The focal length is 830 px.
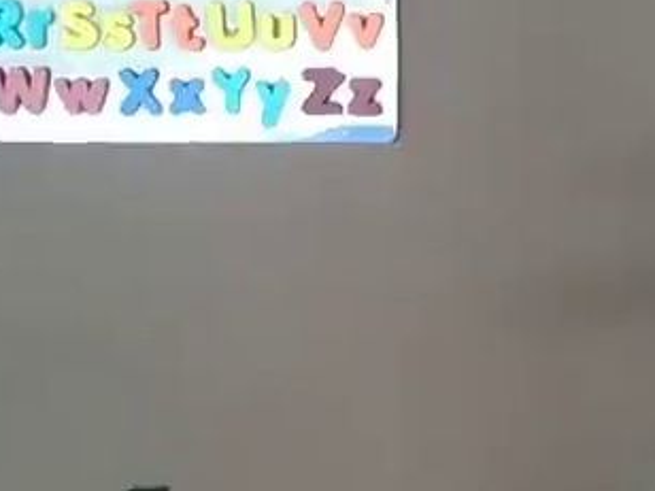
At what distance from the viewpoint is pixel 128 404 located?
65.4 centimetres

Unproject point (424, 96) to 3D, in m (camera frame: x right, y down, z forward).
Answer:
(0.068, -0.104, 0.575)

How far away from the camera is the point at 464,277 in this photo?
592mm

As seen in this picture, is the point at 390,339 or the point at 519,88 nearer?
the point at 519,88

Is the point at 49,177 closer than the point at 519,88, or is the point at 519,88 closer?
the point at 519,88

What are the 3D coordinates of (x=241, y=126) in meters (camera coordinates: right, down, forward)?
(-0.058, -0.084, 0.598)

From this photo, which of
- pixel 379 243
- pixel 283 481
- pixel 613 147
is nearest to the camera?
pixel 613 147

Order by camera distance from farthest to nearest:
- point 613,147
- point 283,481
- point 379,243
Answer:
point 283,481
point 379,243
point 613,147

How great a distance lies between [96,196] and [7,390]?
0.549 ft

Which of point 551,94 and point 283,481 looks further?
point 283,481

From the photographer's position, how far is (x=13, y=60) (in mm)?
622

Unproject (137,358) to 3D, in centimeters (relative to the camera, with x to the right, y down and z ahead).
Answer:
(-13.9, 8.4, 64.6)

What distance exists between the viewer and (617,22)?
1.782 feet

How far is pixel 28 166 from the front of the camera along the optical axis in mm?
635

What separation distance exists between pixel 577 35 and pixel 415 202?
0.535 ft

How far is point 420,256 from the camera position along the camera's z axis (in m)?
0.59

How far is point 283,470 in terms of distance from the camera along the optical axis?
64.2 centimetres

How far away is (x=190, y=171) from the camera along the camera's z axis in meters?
0.61

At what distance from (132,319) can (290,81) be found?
21.3 centimetres

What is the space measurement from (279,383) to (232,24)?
0.858 feet

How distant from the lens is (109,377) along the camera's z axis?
653 millimetres

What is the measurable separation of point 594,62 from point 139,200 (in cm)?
33.9

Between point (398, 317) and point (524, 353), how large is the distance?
0.10 m
